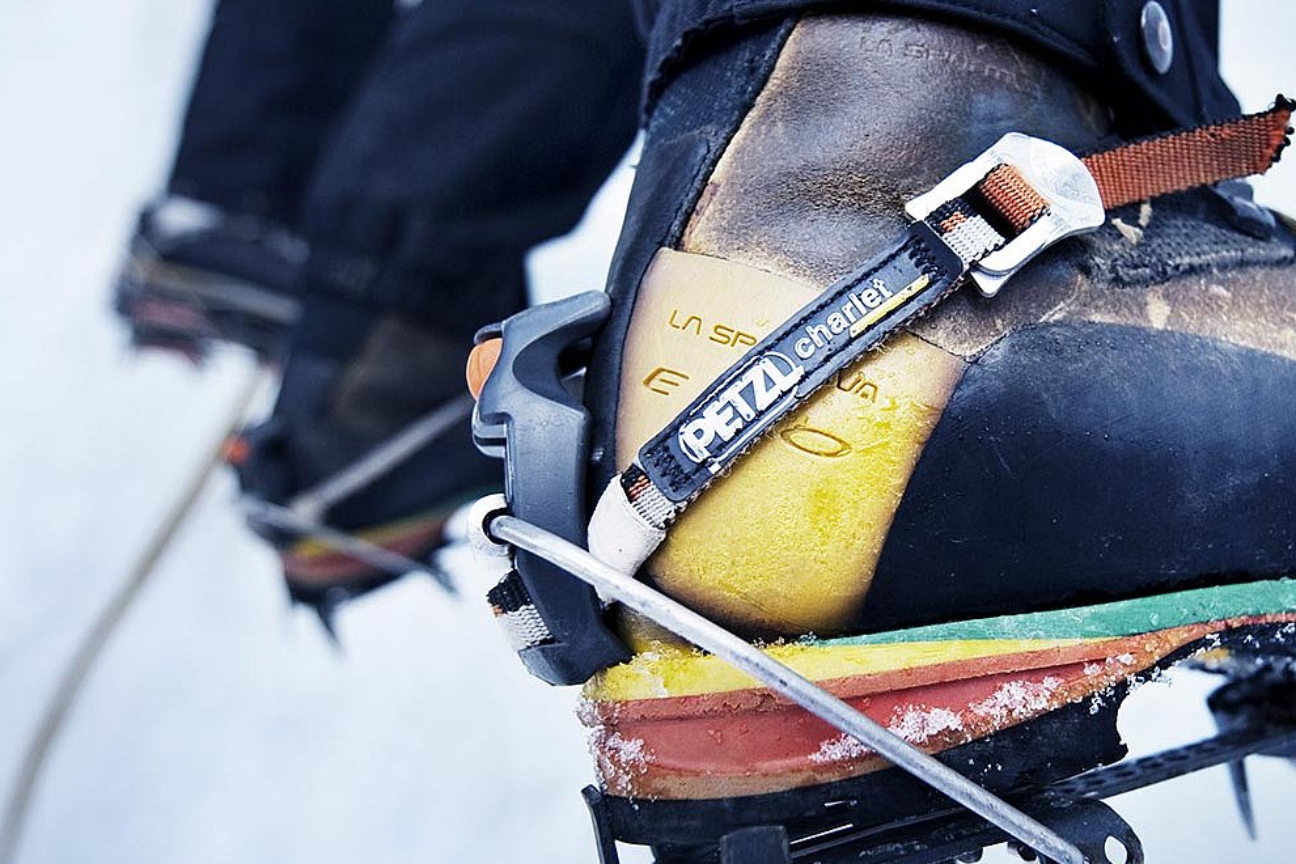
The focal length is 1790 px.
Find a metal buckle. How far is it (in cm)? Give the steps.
Position in the image: (1042, 180)
Edges: (911, 216), (1097, 182)
Apparent size = sqrt((1097 - 911)**2 + (216 - 182)**2) = 189 px
True size ~ 4.9 cm
Distance = focal length * true size / apparent size = 1790 * 4.9 / 189 = 46.4 cm
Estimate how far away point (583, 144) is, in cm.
103.7
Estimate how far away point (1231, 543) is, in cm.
48.6
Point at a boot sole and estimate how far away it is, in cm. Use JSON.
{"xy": [1055, 674], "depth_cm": 46.8}
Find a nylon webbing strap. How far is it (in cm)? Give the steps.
Position in the image: (906, 287)
Edges: (591, 528), (1279, 96)
Apparent size = sqrt((1279 - 591)**2 + (528 - 96)**2) = 812 px
True size ~ 20.5 cm
Distance = focal length * true size / apparent size = 1790 * 20.5 / 812 = 45.2 cm
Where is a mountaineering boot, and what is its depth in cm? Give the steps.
Position in the image: (343, 431)
Edges: (326, 626), (386, 314)
Apparent size = sqrt((386 - 326)**2 + (626 - 314)**2) = 318 px
True size ~ 18.9 cm
Distance = focal length * true size / apparent size = 1790 * 18.9 / 318 = 106.4 cm
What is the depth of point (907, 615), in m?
0.465
